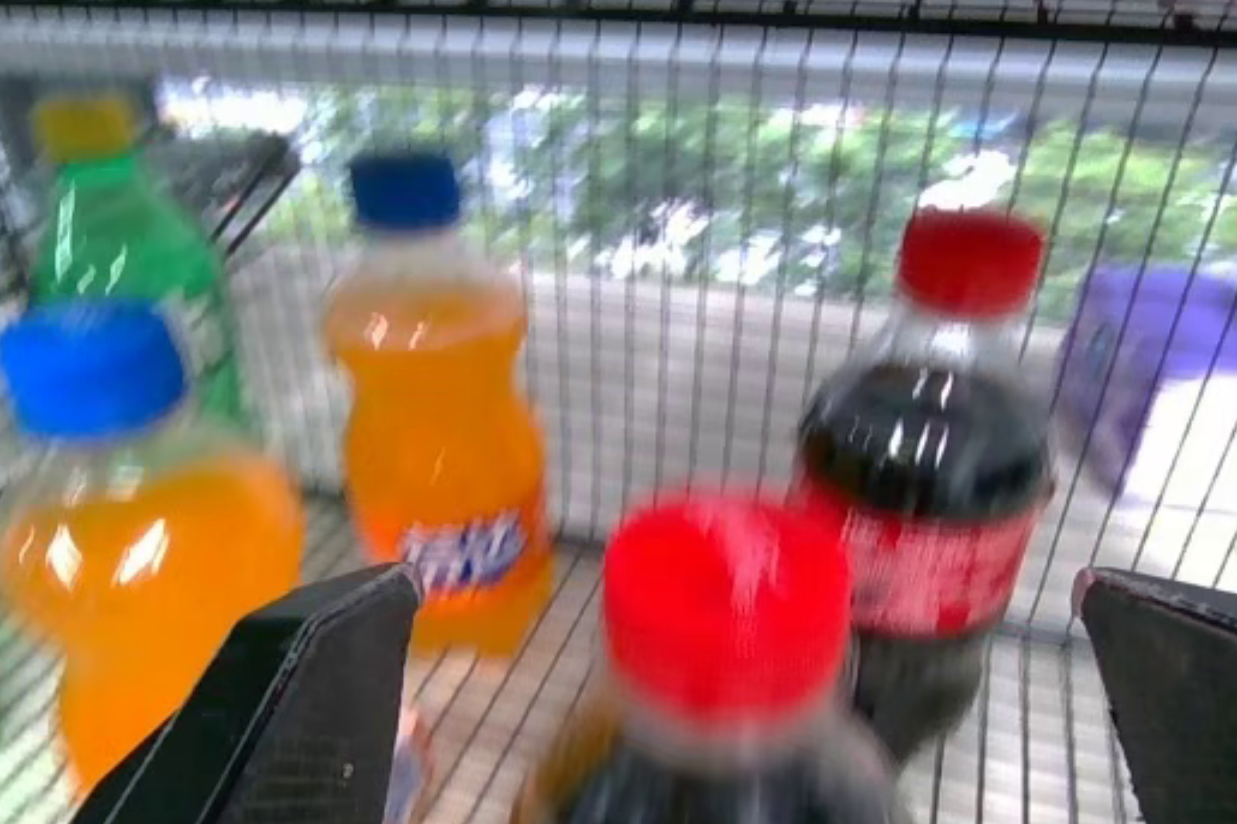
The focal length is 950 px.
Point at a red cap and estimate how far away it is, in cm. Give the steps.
Location: (971, 265)
Edges: (900, 249), (1037, 276)
Apparent size = √((1037 − 900)² + (276 − 249)²) = 140 px
Actual size ≈ 3.4 cm
Distance = focal length × actual size / apparent size = 950 × 3.4 / 140 = 23.1 cm
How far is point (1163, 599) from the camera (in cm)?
8.6
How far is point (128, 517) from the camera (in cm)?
17.0
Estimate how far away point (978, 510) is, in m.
0.227
